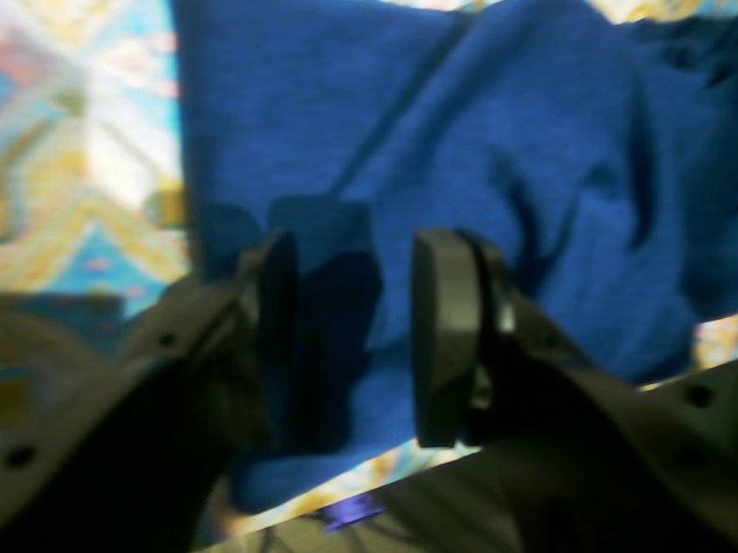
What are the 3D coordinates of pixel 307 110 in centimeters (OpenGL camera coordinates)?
(-1.8, 4.9, -15.2)

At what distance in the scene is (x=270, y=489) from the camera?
0.517 feet

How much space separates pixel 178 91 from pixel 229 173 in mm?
31

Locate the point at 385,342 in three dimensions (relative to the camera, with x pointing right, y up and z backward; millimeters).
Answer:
(6, -22, -166)

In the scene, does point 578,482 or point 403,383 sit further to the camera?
point 403,383

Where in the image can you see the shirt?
(512, 142)

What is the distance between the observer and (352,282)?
0.158m

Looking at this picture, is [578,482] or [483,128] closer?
[578,482]

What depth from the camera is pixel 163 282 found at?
6.25 inches

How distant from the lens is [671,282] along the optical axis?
8.12 inches

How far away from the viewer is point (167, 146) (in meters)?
0.157

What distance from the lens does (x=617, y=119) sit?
0.204 m

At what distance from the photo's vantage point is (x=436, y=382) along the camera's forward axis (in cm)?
9.1

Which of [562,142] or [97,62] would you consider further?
[562,142]

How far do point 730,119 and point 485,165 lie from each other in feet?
0.549

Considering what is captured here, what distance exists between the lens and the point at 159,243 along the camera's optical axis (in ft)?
0.517

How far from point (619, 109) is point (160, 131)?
0.566 ft

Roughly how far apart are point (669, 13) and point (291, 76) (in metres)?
0.221
